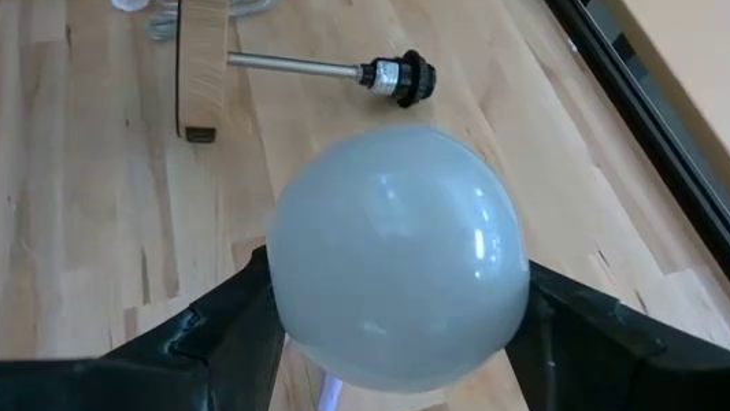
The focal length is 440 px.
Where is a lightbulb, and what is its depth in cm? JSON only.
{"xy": [388, 256], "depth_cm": 8.3}
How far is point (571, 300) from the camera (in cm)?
7.5
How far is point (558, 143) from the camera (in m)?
0.43
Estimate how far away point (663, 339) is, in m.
0.06
